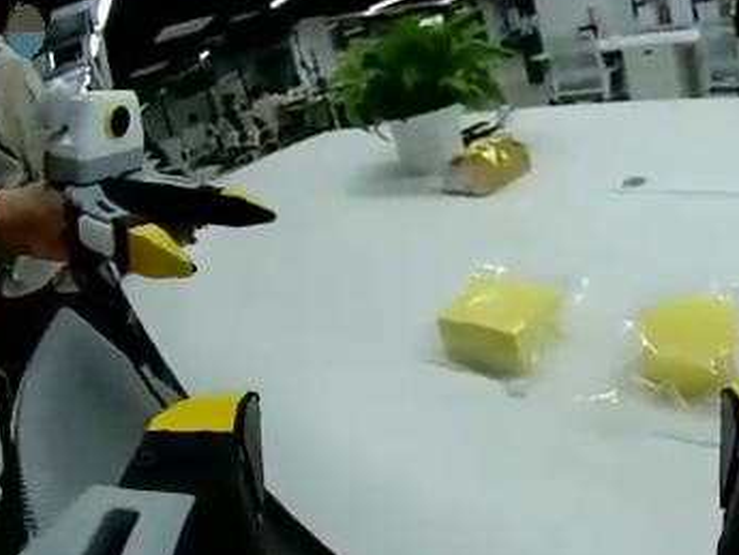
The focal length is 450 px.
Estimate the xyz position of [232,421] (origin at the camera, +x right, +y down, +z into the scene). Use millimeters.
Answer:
(-35, 36, 105)

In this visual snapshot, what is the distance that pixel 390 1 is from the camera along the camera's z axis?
4852 mm

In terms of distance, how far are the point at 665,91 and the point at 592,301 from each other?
3071mm

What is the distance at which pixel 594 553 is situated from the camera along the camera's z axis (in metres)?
0.194

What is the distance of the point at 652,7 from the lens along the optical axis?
3847 millimetres

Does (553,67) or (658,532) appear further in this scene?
(553,67)

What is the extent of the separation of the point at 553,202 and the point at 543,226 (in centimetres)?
7.4

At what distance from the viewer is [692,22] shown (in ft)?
11.918

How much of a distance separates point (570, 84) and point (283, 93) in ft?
12.241

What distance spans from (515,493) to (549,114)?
112.2 cm

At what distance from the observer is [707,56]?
2.166m

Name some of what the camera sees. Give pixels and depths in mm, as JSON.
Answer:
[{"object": "round block", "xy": [688, 343], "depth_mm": 245}, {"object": "gold foil packet", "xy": [489, 161], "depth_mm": 699}, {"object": "square block", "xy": [495, 322], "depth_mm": 347}, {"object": "potted plant", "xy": [416, 73], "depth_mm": 758}]

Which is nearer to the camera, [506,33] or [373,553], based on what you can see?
[373,553]

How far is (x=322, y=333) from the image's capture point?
0.510 metres

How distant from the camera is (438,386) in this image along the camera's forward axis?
1.212 feet

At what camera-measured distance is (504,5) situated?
452.0 cm

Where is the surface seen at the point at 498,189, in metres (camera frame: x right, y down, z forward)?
(0.212, -0.145, 0.719)

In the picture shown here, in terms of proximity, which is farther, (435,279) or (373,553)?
(435,279)
